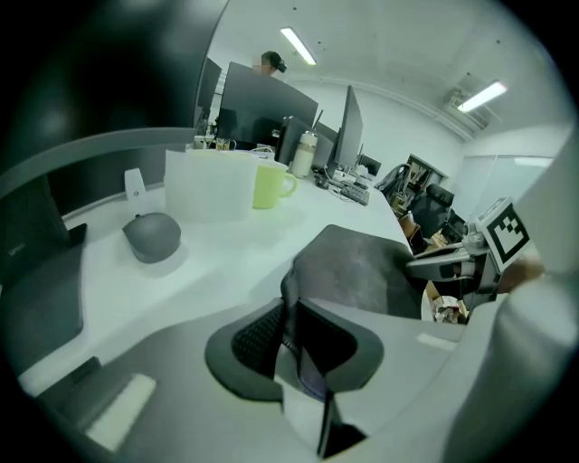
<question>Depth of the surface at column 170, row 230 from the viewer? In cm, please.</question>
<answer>12.8 cm</answer>
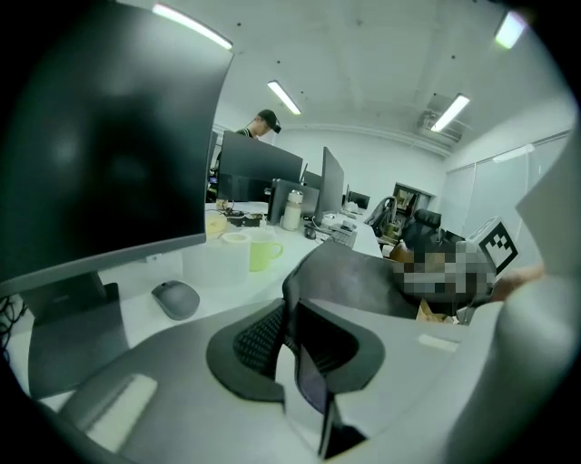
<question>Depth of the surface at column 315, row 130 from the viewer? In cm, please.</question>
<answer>362.2 cm</answer>
